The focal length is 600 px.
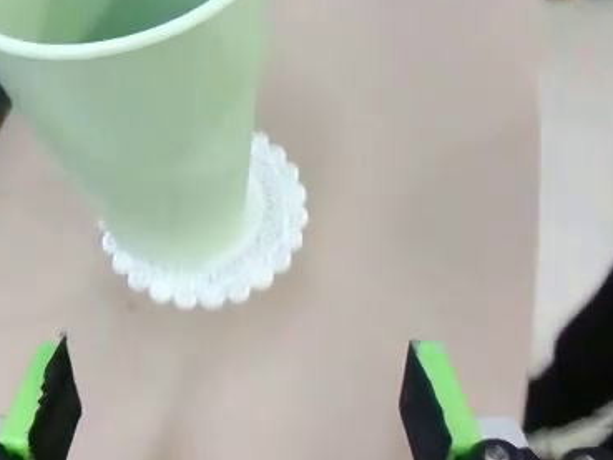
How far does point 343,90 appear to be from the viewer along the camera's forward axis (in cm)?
31.2

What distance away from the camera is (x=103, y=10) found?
19.4 centimetres

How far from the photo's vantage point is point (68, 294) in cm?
25.5

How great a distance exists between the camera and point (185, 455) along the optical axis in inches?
9.13

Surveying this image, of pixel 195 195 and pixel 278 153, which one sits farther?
pixel 278 153

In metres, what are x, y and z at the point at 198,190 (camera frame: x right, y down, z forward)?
(-0.035, -0.013, 0.194)

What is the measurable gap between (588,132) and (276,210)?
4.420ft

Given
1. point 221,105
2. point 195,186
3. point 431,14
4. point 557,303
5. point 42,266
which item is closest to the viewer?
point 221,105

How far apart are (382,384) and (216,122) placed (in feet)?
0.464

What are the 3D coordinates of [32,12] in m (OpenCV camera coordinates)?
(-0.086, -0.069, 0.169)

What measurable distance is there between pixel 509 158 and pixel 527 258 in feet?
0.181

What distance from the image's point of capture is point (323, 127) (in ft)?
0.989

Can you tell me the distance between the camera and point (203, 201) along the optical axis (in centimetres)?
20.3

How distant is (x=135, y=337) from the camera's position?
0.250m

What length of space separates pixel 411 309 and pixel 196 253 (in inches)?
3.83

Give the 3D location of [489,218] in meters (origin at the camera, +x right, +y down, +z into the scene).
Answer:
(0.090, -0.005, 0.286)

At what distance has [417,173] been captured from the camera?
11.58 inches

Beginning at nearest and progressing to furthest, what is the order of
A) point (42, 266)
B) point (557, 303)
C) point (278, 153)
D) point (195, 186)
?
point (195, 186) < point (42, 266) < point (278, 153) < point (557, 303)

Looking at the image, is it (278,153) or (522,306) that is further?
(278,153)

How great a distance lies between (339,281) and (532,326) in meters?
0.093

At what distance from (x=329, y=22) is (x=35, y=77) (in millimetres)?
239

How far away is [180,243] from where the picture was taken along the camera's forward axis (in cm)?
23.1
